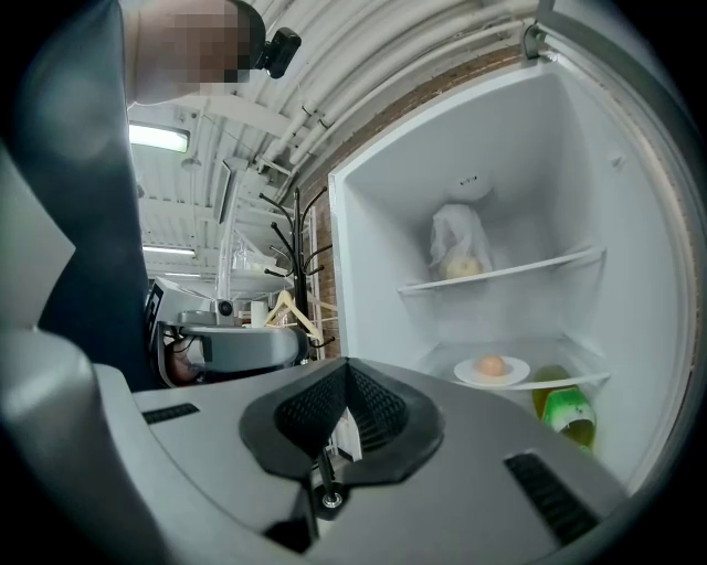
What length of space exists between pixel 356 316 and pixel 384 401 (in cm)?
19.6

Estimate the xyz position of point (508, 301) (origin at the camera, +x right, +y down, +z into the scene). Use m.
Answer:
(0.480, 0.072, 0.404)

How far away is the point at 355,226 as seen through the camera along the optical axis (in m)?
0.31

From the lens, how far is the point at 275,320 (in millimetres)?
722

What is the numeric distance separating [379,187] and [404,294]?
0.25m

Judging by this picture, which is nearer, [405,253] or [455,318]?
[405,253]

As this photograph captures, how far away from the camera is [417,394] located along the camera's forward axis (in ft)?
0.20

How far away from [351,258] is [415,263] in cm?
26.4

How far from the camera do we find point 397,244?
1.343ft

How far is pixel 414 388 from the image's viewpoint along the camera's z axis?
66 mm

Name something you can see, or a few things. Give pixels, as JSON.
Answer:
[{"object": "plate", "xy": [517, 371]}]

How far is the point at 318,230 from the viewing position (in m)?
1.43

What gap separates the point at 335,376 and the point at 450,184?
40.6 cm

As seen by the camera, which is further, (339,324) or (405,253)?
(405,253)

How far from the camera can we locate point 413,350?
0.38 metres

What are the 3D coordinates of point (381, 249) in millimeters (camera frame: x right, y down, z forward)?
(61, -62, 355)

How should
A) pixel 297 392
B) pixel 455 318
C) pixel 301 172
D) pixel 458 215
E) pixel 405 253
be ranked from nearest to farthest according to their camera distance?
1. pixel 297 392
2. pixel 458 215
3. pixel 405 253
4. pixel 455 318
5. pixel 301 172

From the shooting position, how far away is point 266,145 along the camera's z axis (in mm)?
1720
